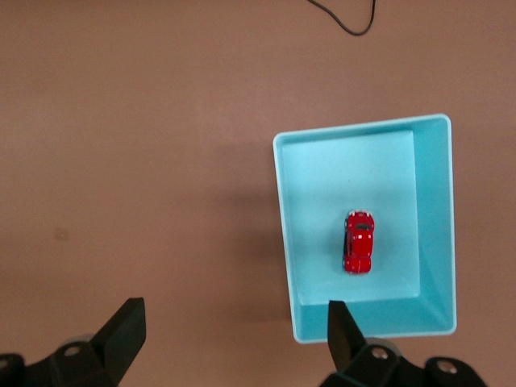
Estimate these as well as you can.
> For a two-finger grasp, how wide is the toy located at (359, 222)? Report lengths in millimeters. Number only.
45
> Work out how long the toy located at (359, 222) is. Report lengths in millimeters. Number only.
105
